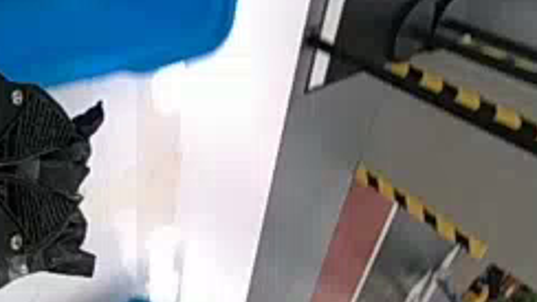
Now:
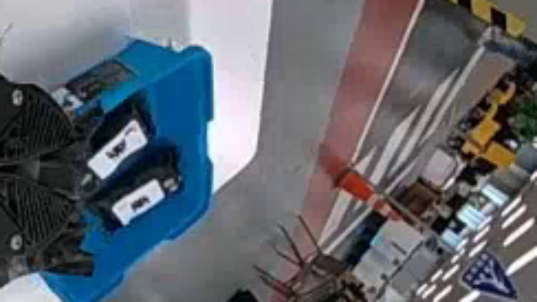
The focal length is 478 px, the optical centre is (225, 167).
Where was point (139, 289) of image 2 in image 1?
out of view
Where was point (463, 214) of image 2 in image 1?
out of view
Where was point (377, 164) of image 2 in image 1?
out of view
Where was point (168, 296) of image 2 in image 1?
out of view
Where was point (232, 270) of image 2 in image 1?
out of view
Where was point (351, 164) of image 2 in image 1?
out of view
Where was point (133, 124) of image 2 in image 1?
out of view
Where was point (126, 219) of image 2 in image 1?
out of view
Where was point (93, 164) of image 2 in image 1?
out of view
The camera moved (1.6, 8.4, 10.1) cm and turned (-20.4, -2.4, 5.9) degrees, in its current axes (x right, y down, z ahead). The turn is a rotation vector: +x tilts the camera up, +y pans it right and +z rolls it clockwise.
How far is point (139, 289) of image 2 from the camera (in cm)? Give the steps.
Same point in image 1: out of view, so can't triangulate
Depth ≈ 300.5 cm
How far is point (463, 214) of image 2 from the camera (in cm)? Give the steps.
Same point in image 1: out of view, so can't triangulate
Depth ≈ 899.9 cm
